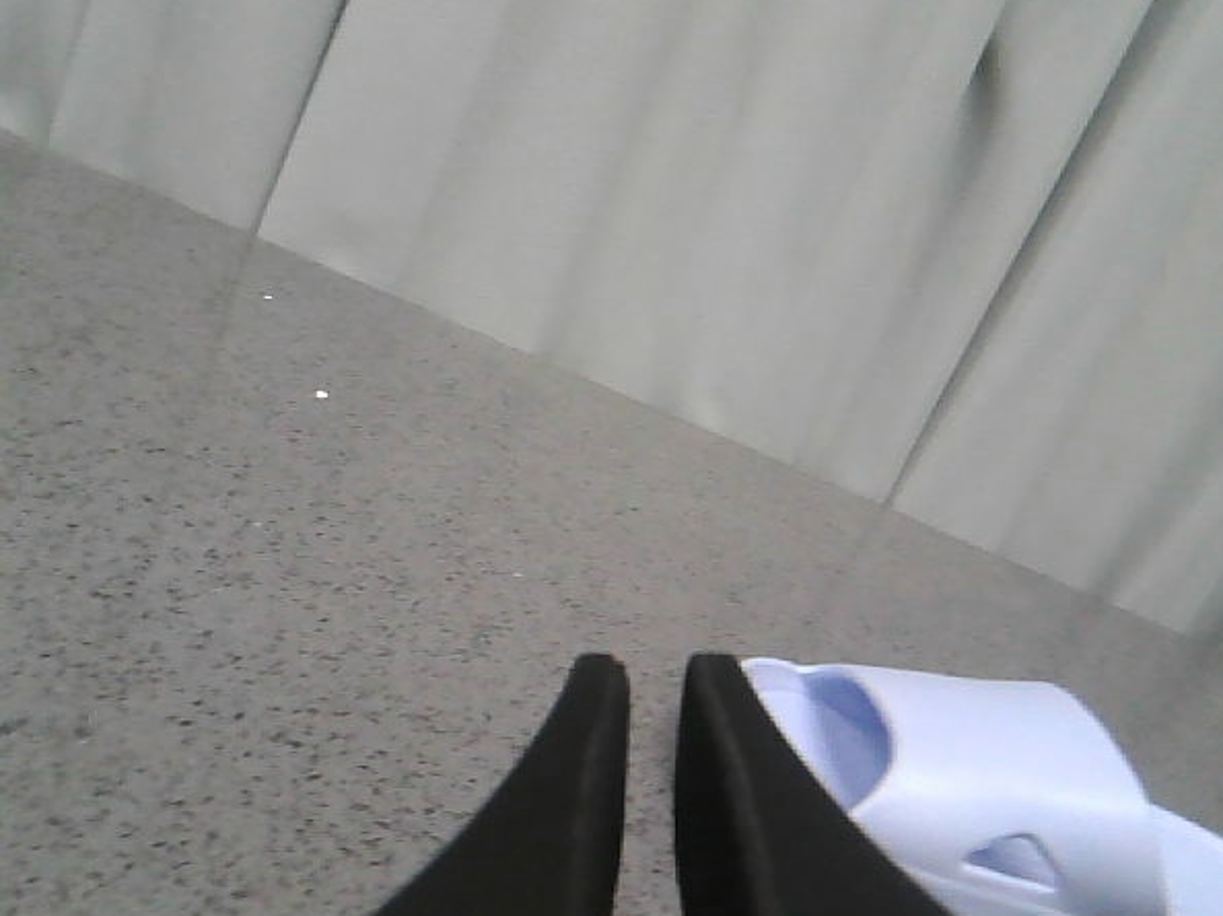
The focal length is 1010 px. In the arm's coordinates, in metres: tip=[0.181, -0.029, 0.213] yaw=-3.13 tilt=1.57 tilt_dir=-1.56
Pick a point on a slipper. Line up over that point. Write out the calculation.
Slipper: at (989, 791)
Going straight down, the gripper lands: below the picture
Error right in the picture: about 0.139 m
Error up in the picture: about 0.137 m
Picture right, in the arm's axes = (cos(yaw), sin(yaw)) = (cos(-3.13), sin(-3.13)) = (-1.000, -0.012)
Picture up, in the arm's axes = (-sin(yaw), cos(yaw)) = (0.012, -1.000)
Move = error right * picture right + error up * picture up = 0.139 * (-1.000, -0.012) + 0.137 * (0.012, -1.000) = (-0.137, -0.139) m
New position = tip + move = (0.181, -0.029) + (-0.137, -0.139) = (0.044, -0.168) m
Length of the move = sqrt((-0.137)^2 + (-0.139)^2) = 0.195 m
Lined up before moving (within 0.02 m)? 0.195 >= 0.02, so no
